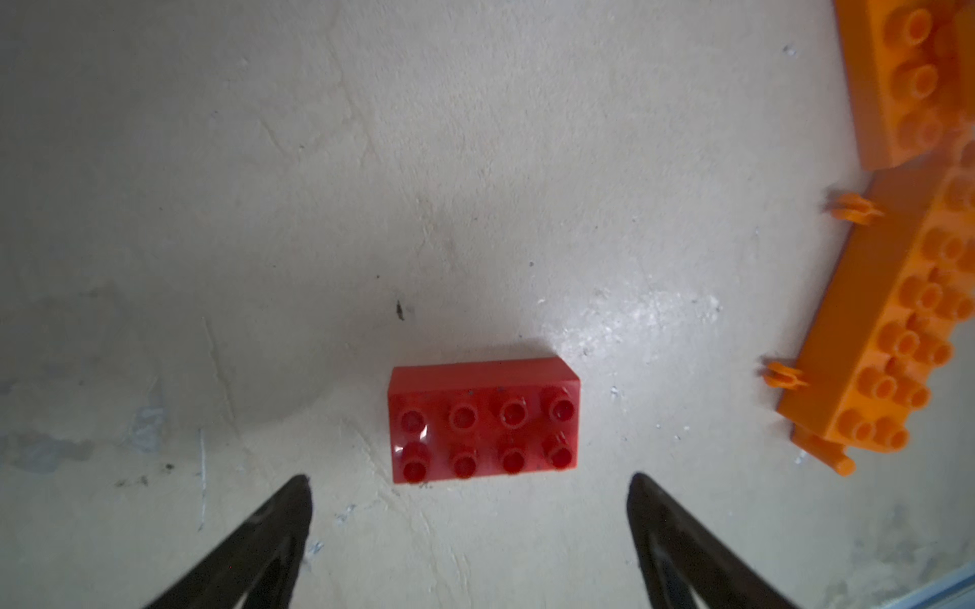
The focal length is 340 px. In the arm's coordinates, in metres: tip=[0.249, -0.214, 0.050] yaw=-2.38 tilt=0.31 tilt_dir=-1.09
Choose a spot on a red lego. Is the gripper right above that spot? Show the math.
Red lego: at (485, 417)
Spot straight below the gripper: (460, 450)
Error right in the picture ~ 0.009 m
Error up in the picture ~ 0.009 m
Picture right, in the arm's axes = (cos(yaw), sin(yaw)) = (cos(-2.38), sin(-2.38)) = (-0.724, -0.690)
Picture up, in the arm's axes = (-sin(yaw), cos(yaw)) = (0.690, -0.724)
Move = error right * picture right + error up * picture up = 0.009 * (-0.724, -0.690) + 0.009 * (0.690, -0.724) = (0.000, -0.013) m
Target = tip + move = (0.249, -0.214) + (0.000, -0.013) = (0.249, -0.227) m
Distance to move = sqrt(0.000**2 + (-0.013)**2) = 0.013 m
Lined up (within 0.02 m)? 0.013 < 0.02, so yes
